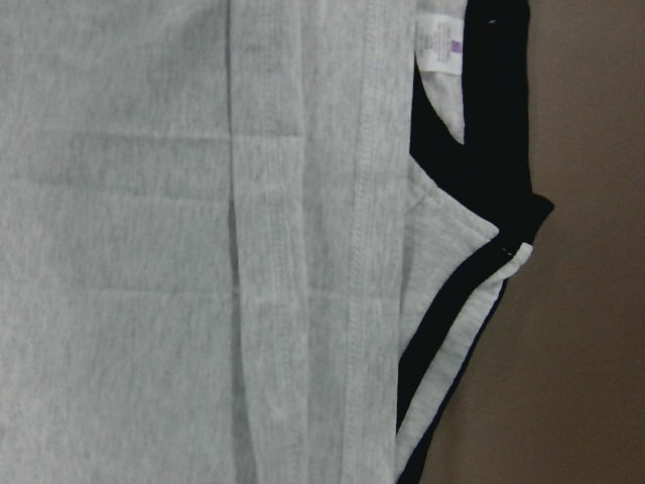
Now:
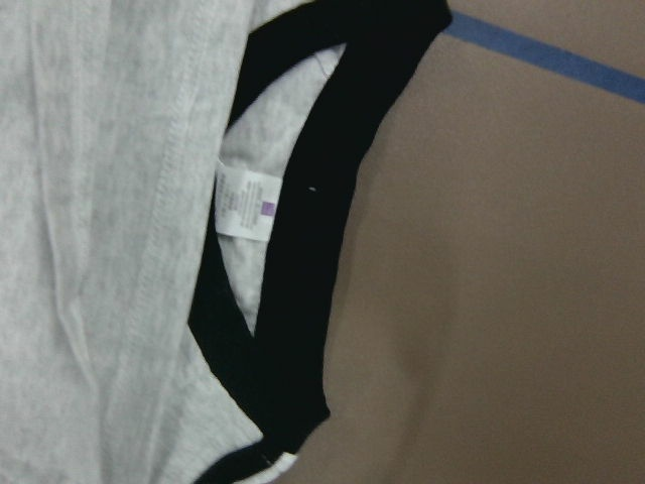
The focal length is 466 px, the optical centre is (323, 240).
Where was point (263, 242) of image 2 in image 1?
[457, 75]
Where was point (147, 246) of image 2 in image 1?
[364, 88]
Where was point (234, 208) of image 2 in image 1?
[430, 47]
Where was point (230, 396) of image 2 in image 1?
[459, 203]
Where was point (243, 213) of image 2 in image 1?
[438, 50]
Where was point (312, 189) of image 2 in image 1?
[493, 21]
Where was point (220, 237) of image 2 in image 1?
[421, 74]
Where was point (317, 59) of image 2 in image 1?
out of view
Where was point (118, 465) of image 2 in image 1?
[371, 282]
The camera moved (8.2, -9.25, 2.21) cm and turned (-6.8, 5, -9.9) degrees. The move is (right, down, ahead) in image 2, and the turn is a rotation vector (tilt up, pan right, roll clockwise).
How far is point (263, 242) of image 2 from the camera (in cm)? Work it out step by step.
In image 1: (457, 75)
Lens distortion: small
Corrected for the turn = (457, 75) rotated by (6.8, -5, 9.9) degrees = (451, 38)
Disparity in y = 38 - 242 = -204 px
Pixels from centre = 38 - 240 = -202 px
Depth = (focal length * move down - pixels from centre * move ahead) / disparity = (466 * (-9.25) - (-202) * 2.21) / (-204) = (-4310.5 - (-446.42)) / (-204) = -3864.08 / (-204) = 18.9 cm
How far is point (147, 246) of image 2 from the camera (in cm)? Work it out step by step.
In image 1: (364, 88)
Lens distortion: small
Corrected for the turn = (364, 88) rotated by (6.8, -5, 9.9) degrees = (356, 32)
Disparity in y = 32 - 246 = -214 px
Pixels from centre = 32 - 240 = -208 px
Depth = (focal length * move down - pixels from centre * move ahead) / disparity = (466 * (-9.25) - (-208) * 2.21) / (-214) = (-4310.5 - (-459.68)) / (-214) = -3850.82 / (-214) = 18.0 cm
